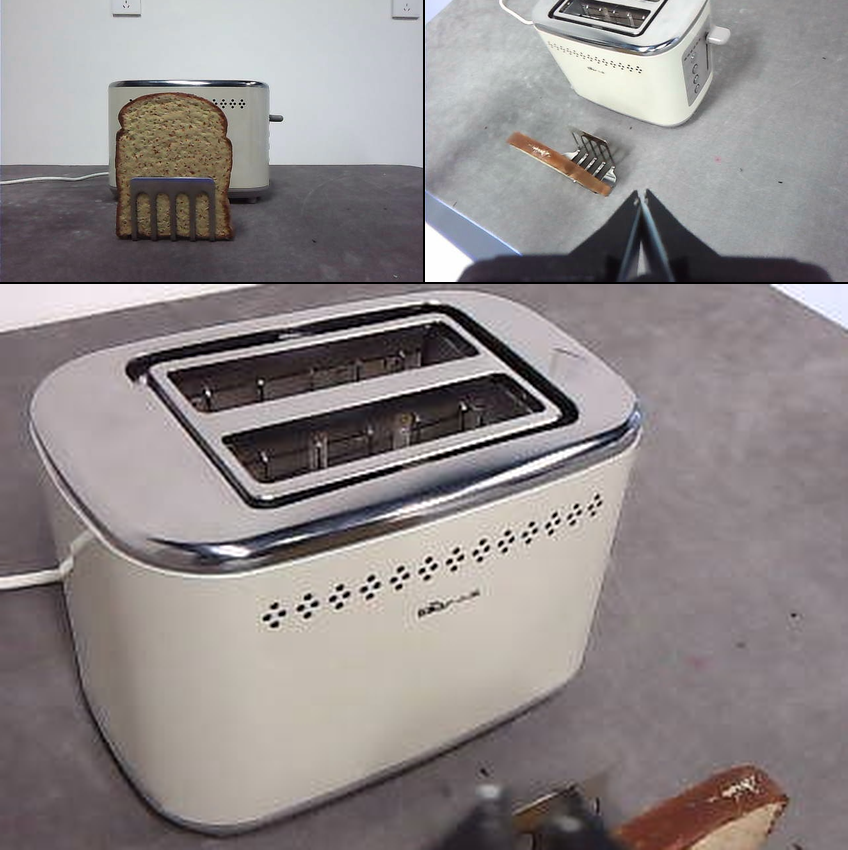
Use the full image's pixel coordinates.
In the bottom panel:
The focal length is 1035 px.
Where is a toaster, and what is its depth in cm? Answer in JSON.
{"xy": [342, 555], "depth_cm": 38.8}
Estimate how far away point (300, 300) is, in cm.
87.2
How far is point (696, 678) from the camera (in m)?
0.61
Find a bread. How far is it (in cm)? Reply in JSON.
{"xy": [696, 828], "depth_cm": 37.2}
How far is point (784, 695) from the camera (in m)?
0.61
